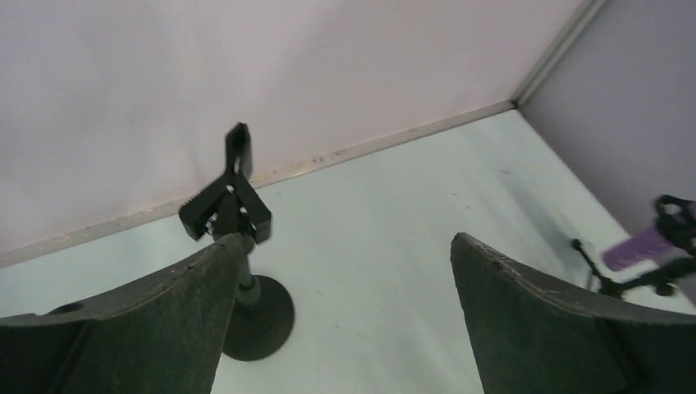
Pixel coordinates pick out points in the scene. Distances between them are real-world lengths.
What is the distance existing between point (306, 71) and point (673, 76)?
0.611 m

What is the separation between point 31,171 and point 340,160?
420 mm

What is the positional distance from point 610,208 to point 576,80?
27.7 centimetres

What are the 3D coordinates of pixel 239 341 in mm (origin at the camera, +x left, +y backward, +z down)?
(140, -441, 181)

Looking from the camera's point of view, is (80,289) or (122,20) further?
(80,289)

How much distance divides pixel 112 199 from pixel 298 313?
0.297 meters

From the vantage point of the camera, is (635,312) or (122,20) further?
(122,20)

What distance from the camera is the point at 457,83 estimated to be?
0.656 metres

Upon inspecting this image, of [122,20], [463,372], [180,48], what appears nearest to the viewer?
[122,20]

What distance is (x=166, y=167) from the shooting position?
47.6 cm

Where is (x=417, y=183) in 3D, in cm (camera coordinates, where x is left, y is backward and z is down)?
(-12.1, -64.0, -2.5)

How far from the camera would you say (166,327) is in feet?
0.286

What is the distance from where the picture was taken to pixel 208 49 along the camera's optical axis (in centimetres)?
36.5

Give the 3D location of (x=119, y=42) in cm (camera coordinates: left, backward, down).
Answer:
(21.0, -31.7, -14.1)

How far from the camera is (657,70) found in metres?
0.601

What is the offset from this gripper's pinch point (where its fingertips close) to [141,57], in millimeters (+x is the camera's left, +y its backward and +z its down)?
(201, -189, -154)

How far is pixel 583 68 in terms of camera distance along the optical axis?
700 mm

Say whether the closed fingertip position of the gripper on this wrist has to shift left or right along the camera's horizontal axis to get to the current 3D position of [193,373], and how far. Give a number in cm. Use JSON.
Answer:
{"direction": "left", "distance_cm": 4.4}

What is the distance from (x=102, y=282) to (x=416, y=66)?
542 millimetres

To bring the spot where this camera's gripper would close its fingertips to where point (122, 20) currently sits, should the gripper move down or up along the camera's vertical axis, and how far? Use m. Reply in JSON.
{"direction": "up", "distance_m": 0.173}

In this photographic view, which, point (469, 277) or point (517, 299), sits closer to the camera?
point (517, 299)

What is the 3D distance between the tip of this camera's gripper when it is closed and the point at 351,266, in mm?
394

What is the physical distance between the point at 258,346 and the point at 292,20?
0.389m

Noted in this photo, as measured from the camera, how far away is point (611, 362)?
0.192 feet

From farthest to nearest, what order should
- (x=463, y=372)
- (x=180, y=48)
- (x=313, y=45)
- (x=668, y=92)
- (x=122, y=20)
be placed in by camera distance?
1. (x=668, y=92)
2. (x=463, y=372)
3. (x=313, y=45)
4. (x=180, y=48)
5. (x=122, y=20)

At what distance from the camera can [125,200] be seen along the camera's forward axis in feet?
1.603

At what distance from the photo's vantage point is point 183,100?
0.401 m
